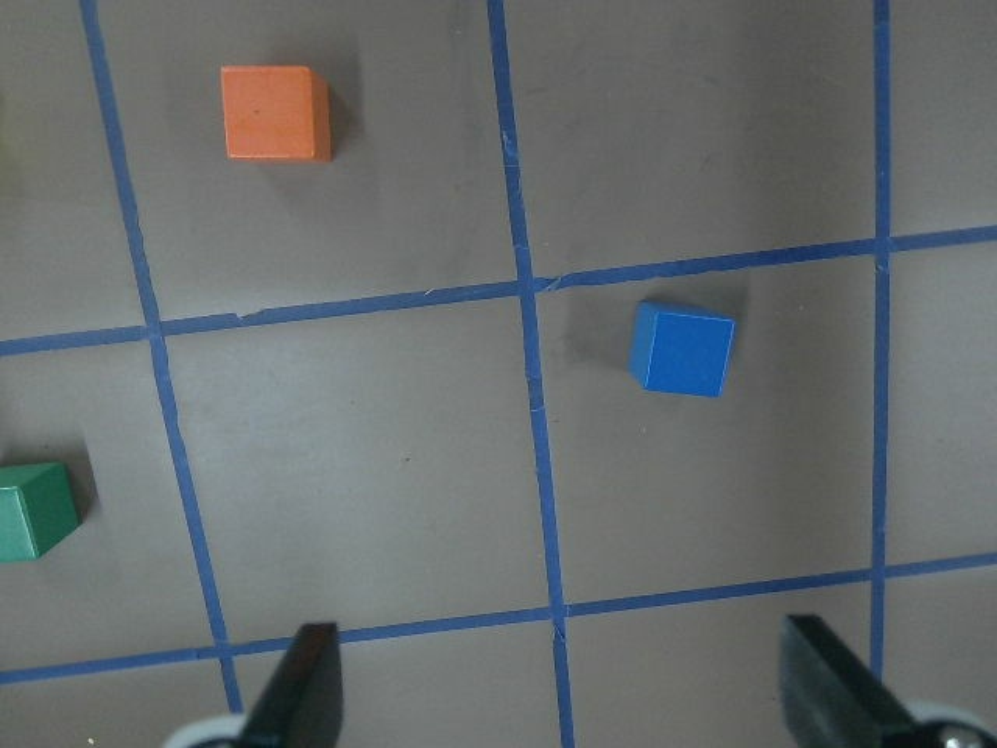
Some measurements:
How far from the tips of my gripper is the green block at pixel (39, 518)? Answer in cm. 43.4 centimeters.
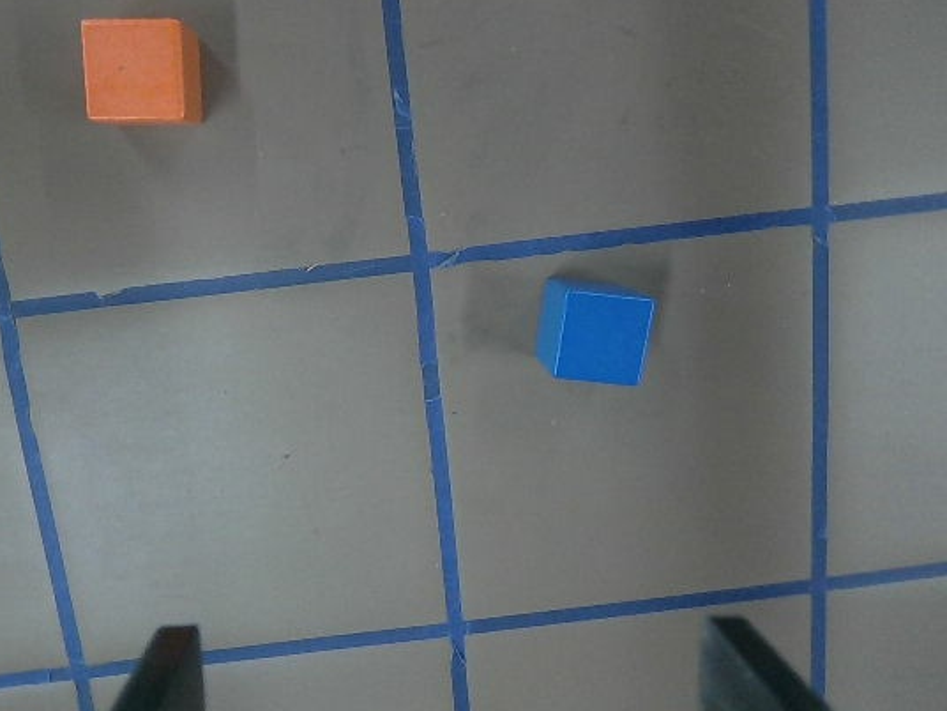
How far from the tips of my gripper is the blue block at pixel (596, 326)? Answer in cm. 31.2 centimeters.
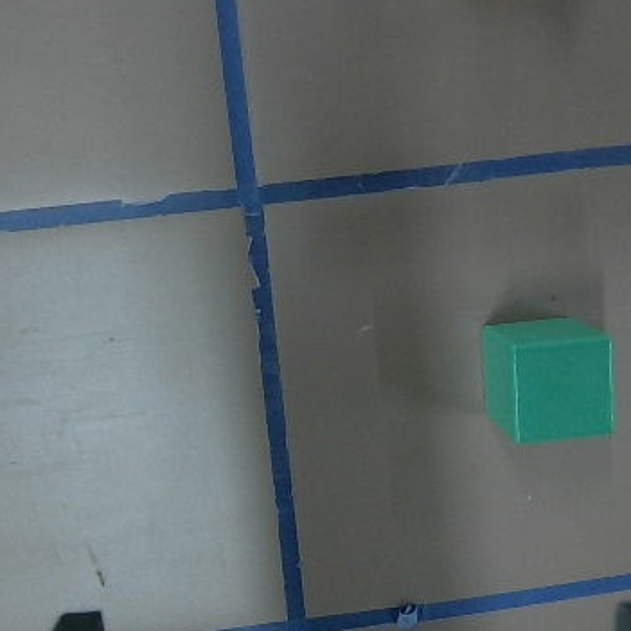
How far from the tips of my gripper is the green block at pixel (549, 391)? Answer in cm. 26.4 centimeters.
